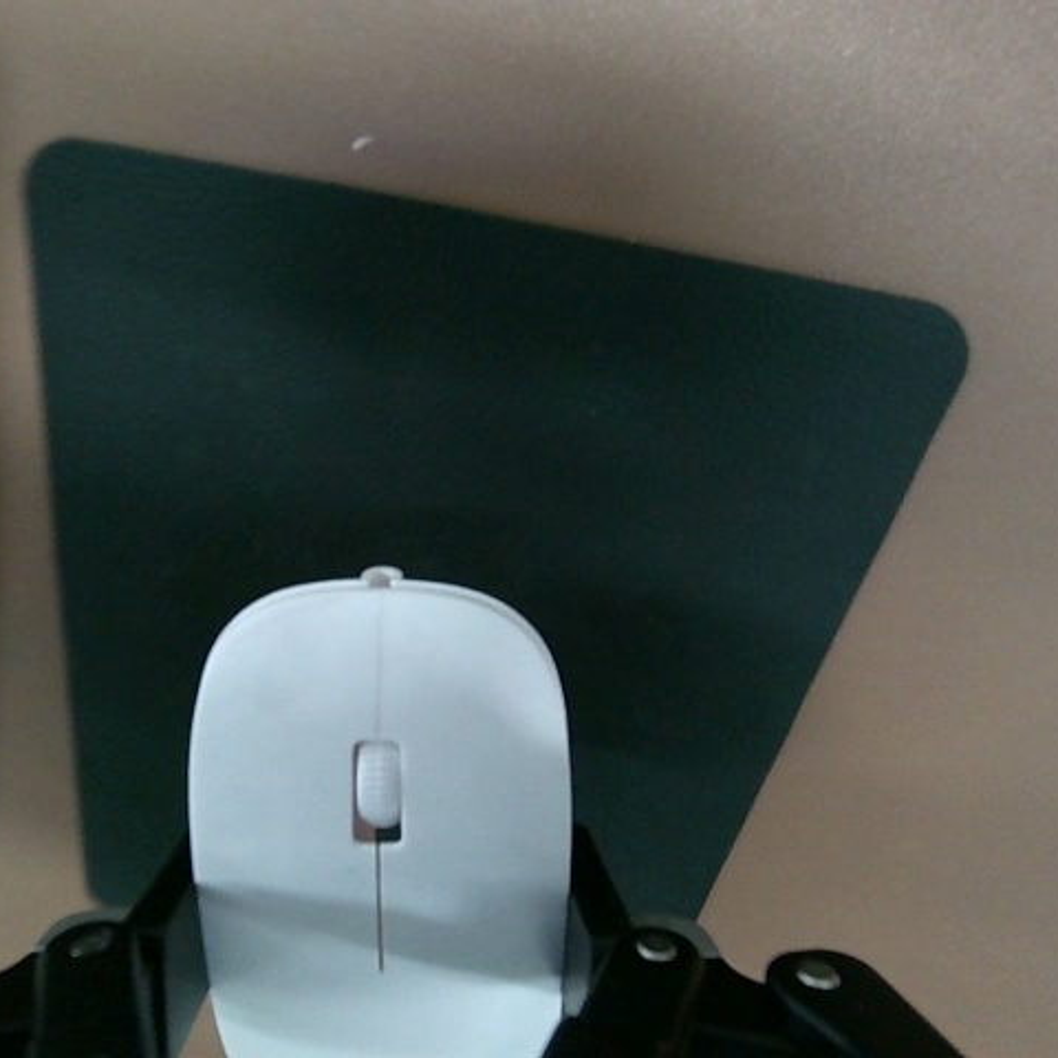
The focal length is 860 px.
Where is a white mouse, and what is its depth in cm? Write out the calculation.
Position in the image: (380, 794)
Edge pixels: (190, 812), (569, 812)
Size in pixels = 569 − 190 = 379 px
True size ≈ 5.9 cm
Distance from the camera = focal length × true size ÷ size in pixels = 860 × 5.9 ÷ 379 = 13.4 cm
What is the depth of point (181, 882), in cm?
13.2
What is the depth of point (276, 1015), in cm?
14.2
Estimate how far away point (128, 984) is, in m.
0.10
